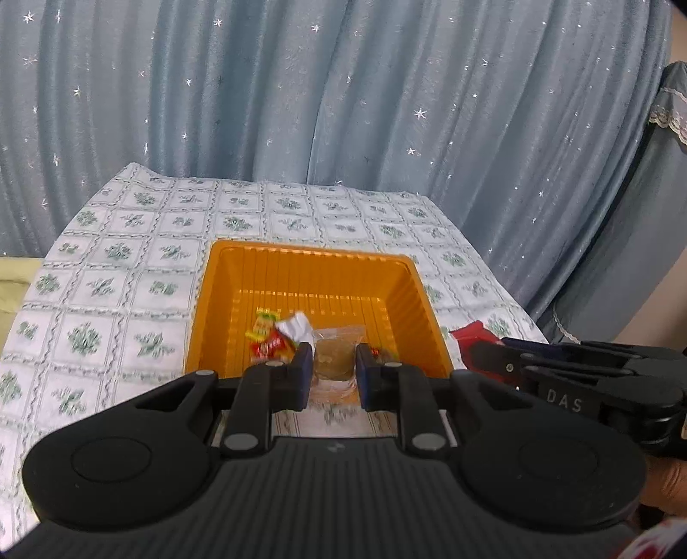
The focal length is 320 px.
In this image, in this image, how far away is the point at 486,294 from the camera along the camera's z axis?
0.532 m

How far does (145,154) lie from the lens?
23.90 inches

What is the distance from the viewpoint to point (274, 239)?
1.748 feet

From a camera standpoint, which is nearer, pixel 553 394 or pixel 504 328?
pixel 553 394

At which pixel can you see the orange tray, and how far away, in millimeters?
[309,262], 419 millimeters

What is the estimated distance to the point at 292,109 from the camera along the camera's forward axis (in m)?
0.617

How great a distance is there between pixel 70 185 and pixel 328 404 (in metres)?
0.796

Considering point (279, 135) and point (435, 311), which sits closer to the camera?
point (435, 311)

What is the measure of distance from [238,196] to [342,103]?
1.023 ft

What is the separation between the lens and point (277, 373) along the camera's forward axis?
99 millimetres

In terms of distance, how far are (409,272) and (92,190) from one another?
2.511 feet

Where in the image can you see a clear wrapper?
(333, 363)

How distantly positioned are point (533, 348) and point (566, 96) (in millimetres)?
1008

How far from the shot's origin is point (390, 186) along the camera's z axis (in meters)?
0.817

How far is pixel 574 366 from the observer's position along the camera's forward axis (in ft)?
0.409

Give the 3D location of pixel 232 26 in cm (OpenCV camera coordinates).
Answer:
(-21.7, -51.8, 50.5)

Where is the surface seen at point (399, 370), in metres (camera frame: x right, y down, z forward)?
(0.021, 0.032, 0.098)

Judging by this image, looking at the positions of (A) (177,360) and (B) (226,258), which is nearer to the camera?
(A) (177,360)

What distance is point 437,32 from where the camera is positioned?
0.557 meters
